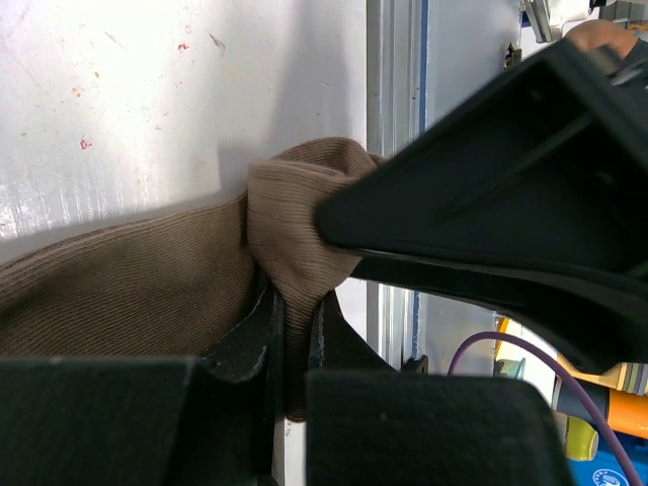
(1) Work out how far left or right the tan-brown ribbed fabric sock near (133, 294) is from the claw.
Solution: 4.5 centimeters to the left
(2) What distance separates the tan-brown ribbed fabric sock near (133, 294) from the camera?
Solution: approximately 10.7 centimeters
